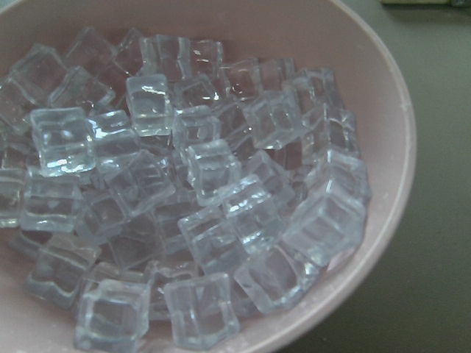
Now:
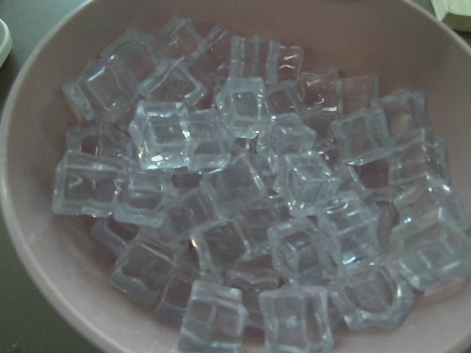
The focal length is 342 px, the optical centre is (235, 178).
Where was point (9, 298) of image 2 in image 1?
out of view
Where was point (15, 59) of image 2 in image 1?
out of view
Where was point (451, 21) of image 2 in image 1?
out of view
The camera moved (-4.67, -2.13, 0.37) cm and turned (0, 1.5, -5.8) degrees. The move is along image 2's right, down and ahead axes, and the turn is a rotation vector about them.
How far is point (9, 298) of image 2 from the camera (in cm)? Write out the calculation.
Match in image 1: out of view, so can't triangulate
Depth ≈ 18.5 cm
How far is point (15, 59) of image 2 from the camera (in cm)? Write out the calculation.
Match in image 1: out of view, so can't triangulate
Depth ≈ 26.4 cm
